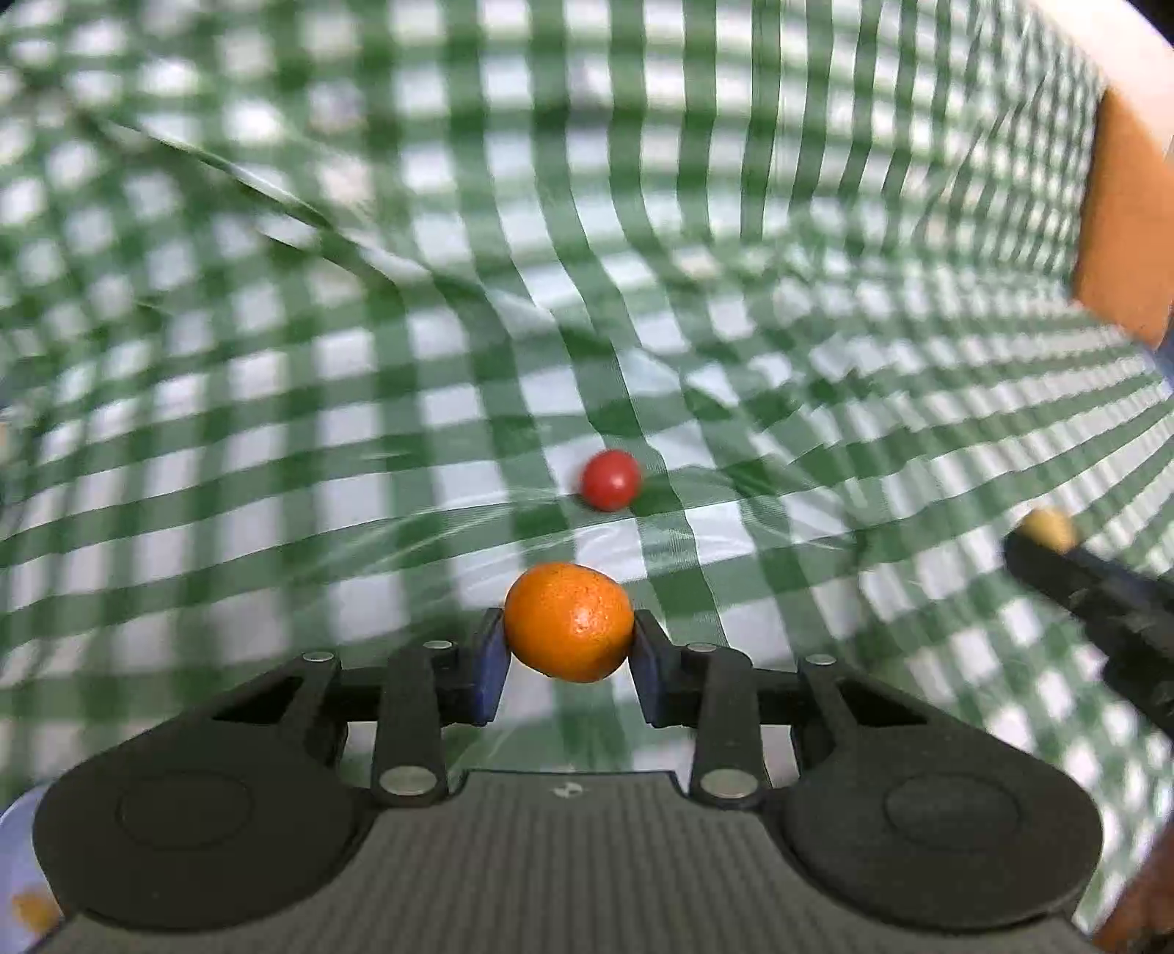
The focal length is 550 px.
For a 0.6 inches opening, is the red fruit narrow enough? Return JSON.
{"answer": false}
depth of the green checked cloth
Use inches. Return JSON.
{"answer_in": 13}
